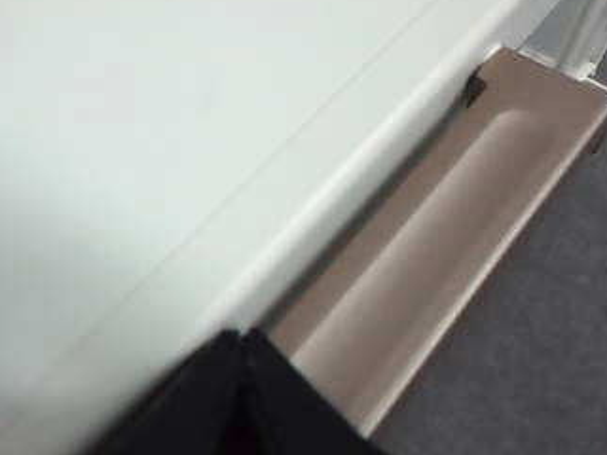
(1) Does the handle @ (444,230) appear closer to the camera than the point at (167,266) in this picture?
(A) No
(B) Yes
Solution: (A)
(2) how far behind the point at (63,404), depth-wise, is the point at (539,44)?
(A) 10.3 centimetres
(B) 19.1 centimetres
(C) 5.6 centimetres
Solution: (A)
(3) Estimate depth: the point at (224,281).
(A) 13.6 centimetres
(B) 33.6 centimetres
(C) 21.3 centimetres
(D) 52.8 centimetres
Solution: (A)
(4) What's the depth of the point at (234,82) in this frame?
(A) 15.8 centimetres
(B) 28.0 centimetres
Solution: (A)
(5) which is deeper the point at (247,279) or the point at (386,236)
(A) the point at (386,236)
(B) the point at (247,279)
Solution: (A)
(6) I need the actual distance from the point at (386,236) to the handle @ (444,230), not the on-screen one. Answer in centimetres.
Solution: 1.1 centimetres
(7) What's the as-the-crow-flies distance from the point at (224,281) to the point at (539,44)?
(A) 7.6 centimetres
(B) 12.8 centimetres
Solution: (B)
